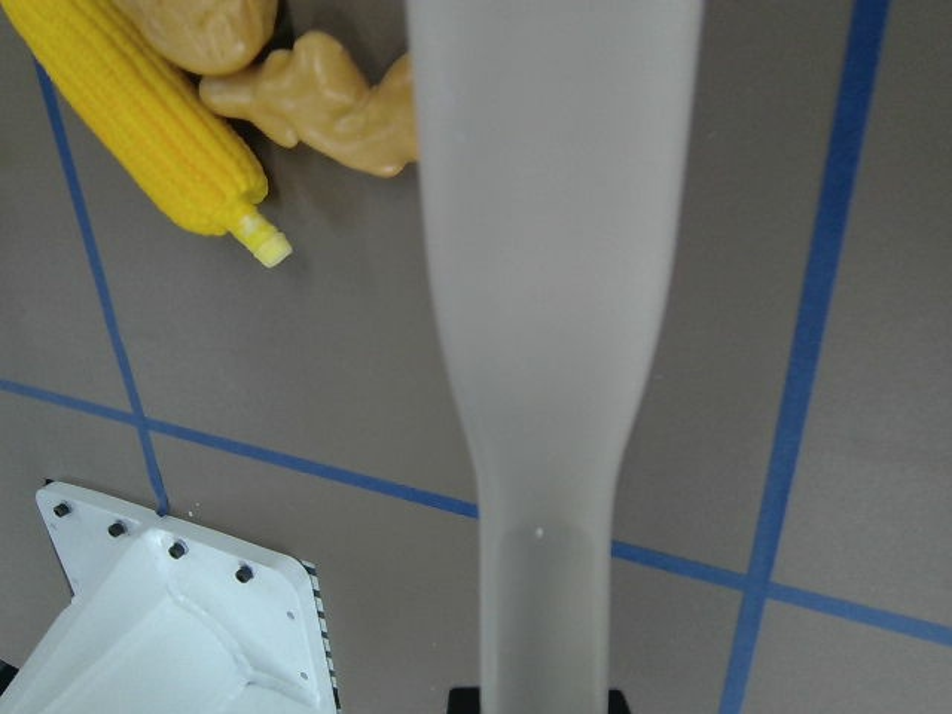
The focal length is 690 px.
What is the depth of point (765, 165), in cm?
24.4
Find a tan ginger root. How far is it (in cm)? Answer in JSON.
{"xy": [308, 95], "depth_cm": 27.9}
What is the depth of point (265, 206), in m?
0.345
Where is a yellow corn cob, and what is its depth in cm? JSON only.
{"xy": [140, 104], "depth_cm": 30.2}
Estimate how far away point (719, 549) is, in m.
0.320
